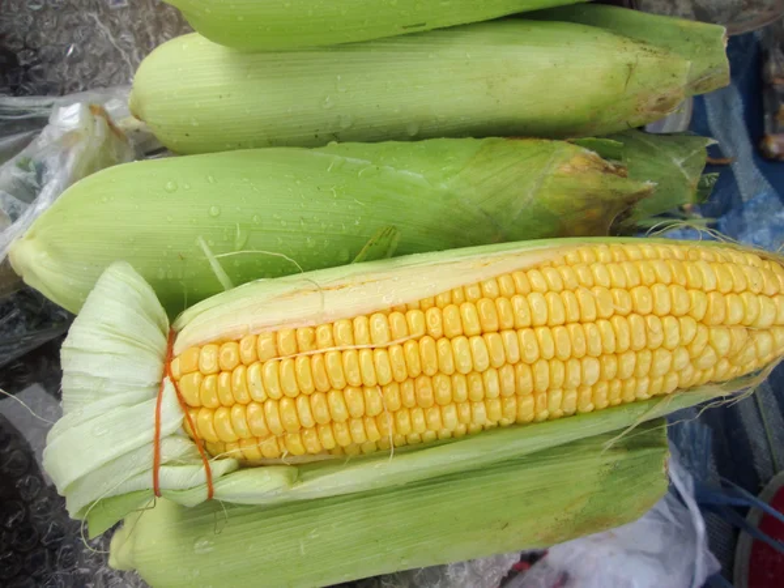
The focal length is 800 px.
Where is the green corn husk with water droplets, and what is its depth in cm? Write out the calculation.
Position in the image: (312, 212)
Opposite edges: (15, 243), (652, 186)
Span in pixels = √((652 − 15)² + (243 − 186)²) = 640 px
True span ≈ 21.1 cm
Distance from the camera = focal length × true span / span in pixels = 800 × 21.1 / 640 = 26.4 cm
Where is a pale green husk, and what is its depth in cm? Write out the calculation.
Position in the image: (254, 307)
Opposite edges: (65, 412), (745, 380)
Span in pixels = √((745 − 65)² + (412 − 380)²) = 681 px
True span ≈ 20.0 cm
Distance from the camera = focal length × true span / span in pixels = 800 × 20.0 / 681 = 23.5 cm
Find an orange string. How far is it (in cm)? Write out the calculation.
Position in the image: (190, 424)
Opposite edges: (169, 331), (208, 499)
Span in pixels = √((208 − 169)² + (499 − 331)²) = 172 px
True span ≈ 4.9 cm
Distance from the camera = focal length × true span / span in pixels = 800 × 4.9 / 172 = 22.8 cm
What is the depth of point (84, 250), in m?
0.26
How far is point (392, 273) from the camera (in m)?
0.24
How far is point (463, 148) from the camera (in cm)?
27.0
